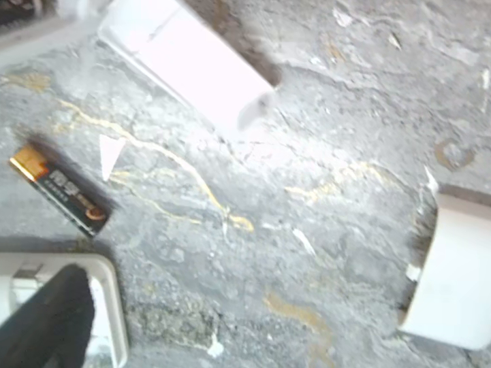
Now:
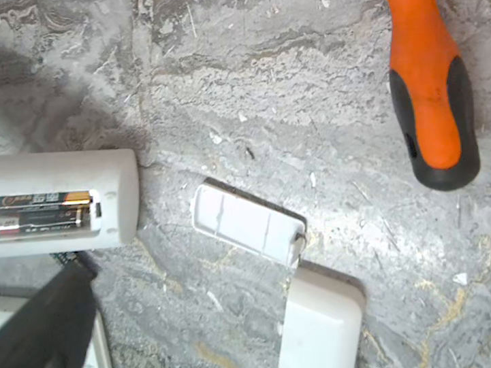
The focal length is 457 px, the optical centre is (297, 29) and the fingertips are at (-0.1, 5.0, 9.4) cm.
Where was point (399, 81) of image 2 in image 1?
out of view
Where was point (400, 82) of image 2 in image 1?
out of view
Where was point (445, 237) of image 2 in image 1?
out of view
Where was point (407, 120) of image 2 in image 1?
out of view
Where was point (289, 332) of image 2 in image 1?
[433, 273]
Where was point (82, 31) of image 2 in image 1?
out of view
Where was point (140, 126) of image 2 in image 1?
out of view
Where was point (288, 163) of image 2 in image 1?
[453, 56]
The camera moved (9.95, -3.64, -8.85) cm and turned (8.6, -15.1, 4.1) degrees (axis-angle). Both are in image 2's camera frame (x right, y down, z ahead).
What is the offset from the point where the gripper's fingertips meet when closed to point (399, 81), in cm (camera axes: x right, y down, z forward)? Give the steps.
Match in image 1: out of view, so can't triangulate
Estimated depth ≈ 18.0 cm
Right of the camera = (x - centre x) * depth / focal length = (399 - 297) * 18.0 / 457 = 4.0 cm
Down from the camera = (y - centre y) * depth / focal length = (81 - 29) * 18.0 / 457 = 2.0 cm
From the fingertips = (right, down, depth) - fingertips = (4.0, 2.0, 18.0) - (-0.1, 5.0, 9.4) = (4.1, -3.0, 8.6) cm
Would closing now pinch that exact spot? no
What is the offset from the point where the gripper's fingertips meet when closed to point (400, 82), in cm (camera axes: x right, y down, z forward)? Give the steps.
Match in image 1: out of view, so can't triangulate
Estimated depth ≈ 18.0 cm
Right of the camera = (x - centre x) * depth / focal length = (400 - 297) * 18.0 / 457 = 4.1 cm
Down from the camera = (y - centre y) * depth / focal length = (82 - 29) * 18.0 / 457 = 2.1 cm
From the fingertips = (right, down, depth) - fingertips = (4.1, 2.1, 18.0) - (-0.1, 5.0, 9.4) = (4.2, -2.9, 8.6) cm
Would closing now pinch that exact spot? no
